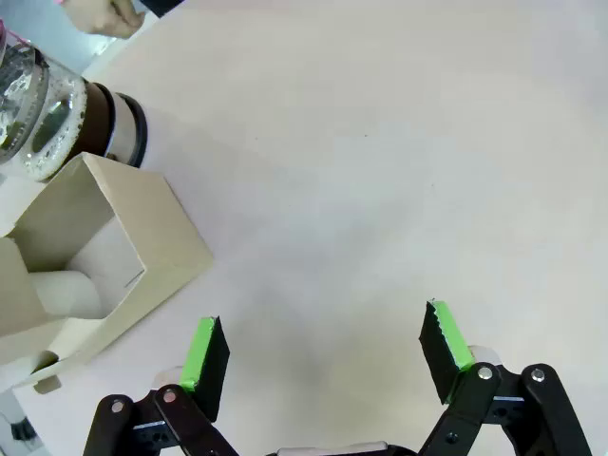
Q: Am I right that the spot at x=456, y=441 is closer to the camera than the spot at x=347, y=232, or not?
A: yep
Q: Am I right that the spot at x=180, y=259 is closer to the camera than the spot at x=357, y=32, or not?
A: yep
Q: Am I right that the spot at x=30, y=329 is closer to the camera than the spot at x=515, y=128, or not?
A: yep
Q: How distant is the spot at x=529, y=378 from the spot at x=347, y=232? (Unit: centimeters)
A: Close to 16.7 cm.
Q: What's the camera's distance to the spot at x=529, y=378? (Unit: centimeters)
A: Around 8.2 cm.
